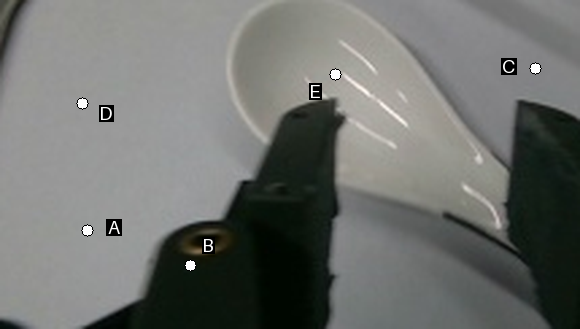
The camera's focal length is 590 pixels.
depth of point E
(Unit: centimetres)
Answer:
Around 15.0 cm.
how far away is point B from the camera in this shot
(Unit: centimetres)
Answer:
It's 6.7 cm away.
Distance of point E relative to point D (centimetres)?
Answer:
The distance is about 7.4 cm.
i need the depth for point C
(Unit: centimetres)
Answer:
Maybe 14.4 cm.
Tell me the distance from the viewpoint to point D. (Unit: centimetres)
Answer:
About 17.4 cm from the camera.
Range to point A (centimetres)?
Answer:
Its depth is about 16.0 cm.
